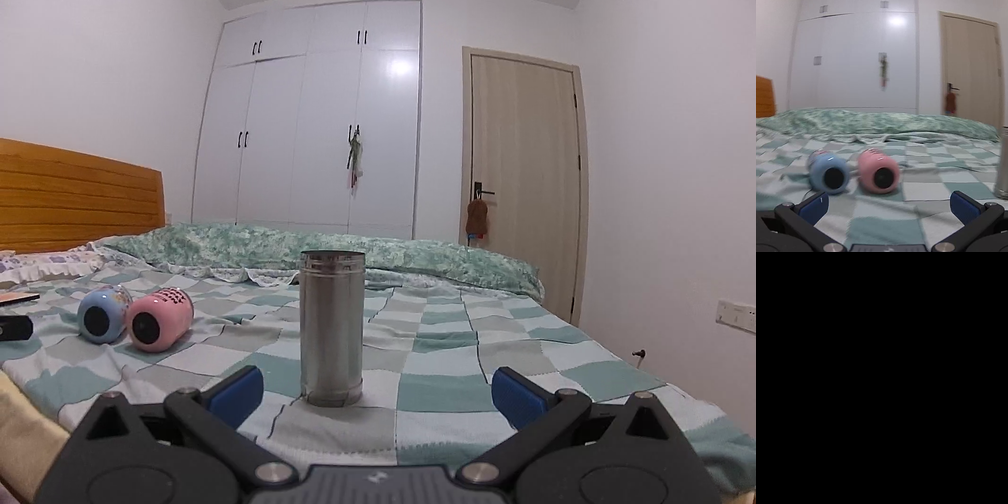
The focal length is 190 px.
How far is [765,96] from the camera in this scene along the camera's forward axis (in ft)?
5.86

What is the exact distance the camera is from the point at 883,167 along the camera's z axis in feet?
1.20

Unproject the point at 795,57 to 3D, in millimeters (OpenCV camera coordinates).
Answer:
(-1199, -967, 2349)

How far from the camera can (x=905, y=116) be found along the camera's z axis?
3.982ft

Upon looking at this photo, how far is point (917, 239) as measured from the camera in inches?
7.87

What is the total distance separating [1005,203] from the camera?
0.28 m

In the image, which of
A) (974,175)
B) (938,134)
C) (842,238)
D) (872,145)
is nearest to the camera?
(842,238)

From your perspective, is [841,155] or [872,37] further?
[872,37]

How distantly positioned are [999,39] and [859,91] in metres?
2.10

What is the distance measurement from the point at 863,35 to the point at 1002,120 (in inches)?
84.05

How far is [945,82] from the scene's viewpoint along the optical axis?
223.9 cm

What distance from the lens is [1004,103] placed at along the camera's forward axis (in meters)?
2.20

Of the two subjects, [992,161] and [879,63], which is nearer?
[992,161]

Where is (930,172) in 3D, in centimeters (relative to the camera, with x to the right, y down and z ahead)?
(13.3, 12.7, 50.0)

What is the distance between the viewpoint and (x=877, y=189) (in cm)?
36.4

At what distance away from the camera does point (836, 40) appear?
2300mm

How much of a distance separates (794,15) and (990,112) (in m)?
3.04

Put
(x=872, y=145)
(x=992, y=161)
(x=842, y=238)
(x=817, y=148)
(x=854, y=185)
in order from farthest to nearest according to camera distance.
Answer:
(x=872, y=145)
(x=817, y=148)
(x=992, y=161)
(x=854, y=185)
(x=842, y=238)

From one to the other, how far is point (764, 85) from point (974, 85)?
8.119 ft

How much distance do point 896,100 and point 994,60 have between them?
4.871ft

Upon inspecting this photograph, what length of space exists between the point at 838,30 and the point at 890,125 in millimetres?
1833

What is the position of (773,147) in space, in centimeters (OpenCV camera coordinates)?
(-52.4, 8.8, 81.0)

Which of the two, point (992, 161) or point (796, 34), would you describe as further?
point (796, 34)
